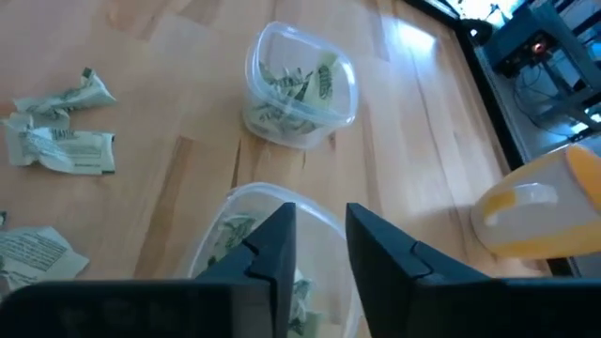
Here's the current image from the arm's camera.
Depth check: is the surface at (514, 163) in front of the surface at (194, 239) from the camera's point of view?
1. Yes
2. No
2.
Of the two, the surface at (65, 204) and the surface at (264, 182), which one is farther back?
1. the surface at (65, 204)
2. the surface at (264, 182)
2.
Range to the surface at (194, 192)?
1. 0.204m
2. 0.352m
1.
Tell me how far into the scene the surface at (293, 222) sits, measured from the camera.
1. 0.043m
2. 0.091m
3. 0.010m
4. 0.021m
2.
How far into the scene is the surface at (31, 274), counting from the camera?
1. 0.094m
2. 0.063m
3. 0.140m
3.
